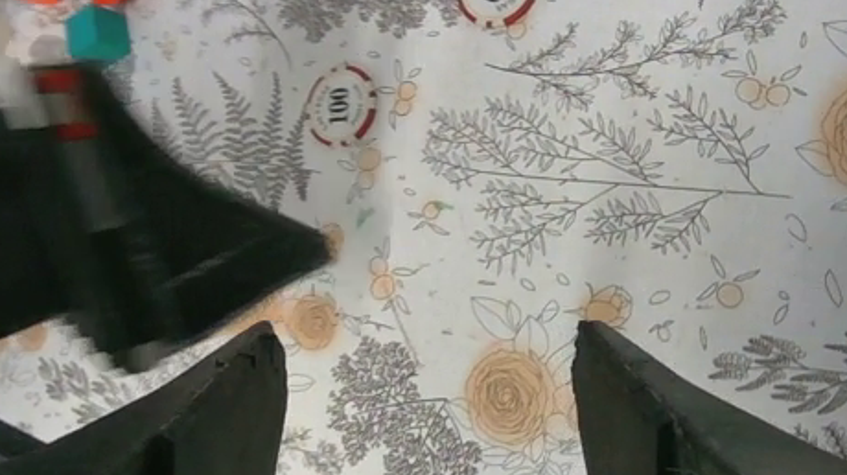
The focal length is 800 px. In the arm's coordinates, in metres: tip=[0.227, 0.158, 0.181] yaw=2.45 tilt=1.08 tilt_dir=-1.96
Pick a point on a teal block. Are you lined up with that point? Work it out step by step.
Teal block: at (96, 28)
Spot straight below the gripper: (664, 338)
Error right in the image ≈ -0.305 m
Error up in the image ≈ 0.177 m
Image right, in the arm's axes = (cos(yaw), sin(yaw)) = (cos(2.45), sin(2.45)) = (-0.770, 0.638)
Image up, in the arm's axes = (-sin(yaw), cos(yaw)) = (-0.638, -0.770)
Move = error right × image right + error up × image up = -0.305 × (-0.770, 0.638) + 0.177 × (-0.638, -0.770) = (0.122, -0.331) m
Target = tip + move = (0.227, 0.158) + (0.122, -0.331) = (0.349, -0.173) m
Length of the move = √(0.122² + (-0.331)²) = 0.353 m
Lined up (within 0.02 m)? 0.353 ≥ 0.02, so no
